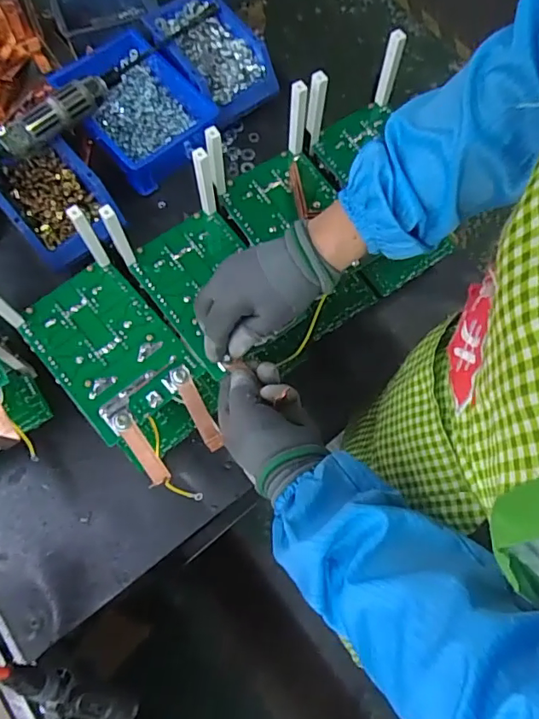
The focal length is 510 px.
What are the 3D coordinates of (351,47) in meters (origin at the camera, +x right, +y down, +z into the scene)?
(0.261, -0.988, 1.611)

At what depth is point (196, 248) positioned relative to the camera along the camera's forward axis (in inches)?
20.69

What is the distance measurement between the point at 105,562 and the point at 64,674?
10.5 cm

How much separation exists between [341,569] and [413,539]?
52 mm

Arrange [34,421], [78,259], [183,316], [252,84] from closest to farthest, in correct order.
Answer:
[183,316]
[34,421]
[78,259]
[252,84]

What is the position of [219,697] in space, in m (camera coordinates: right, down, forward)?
(-0.104, 0.706, 1.063)

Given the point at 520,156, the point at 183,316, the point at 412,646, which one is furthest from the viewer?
the point at 183,316

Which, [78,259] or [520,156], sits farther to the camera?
[78,259]

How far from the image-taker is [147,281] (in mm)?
513

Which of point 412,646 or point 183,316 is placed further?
point 183,316

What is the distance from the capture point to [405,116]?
0.373 m

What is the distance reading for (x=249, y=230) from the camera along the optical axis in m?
0.531

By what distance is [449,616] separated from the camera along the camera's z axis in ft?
0.917

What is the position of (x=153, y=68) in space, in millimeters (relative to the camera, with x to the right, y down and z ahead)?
(-163, -406, 711)

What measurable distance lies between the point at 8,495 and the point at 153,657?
0.684m

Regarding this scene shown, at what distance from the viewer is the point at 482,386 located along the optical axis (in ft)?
0.855

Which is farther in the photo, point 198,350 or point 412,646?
point 198,350

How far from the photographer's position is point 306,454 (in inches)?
15.96

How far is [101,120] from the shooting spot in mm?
695

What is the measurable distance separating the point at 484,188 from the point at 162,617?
1.094m

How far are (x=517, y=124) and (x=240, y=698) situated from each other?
3.810ft

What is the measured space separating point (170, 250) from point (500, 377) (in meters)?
0.376

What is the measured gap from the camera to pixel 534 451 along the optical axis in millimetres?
201
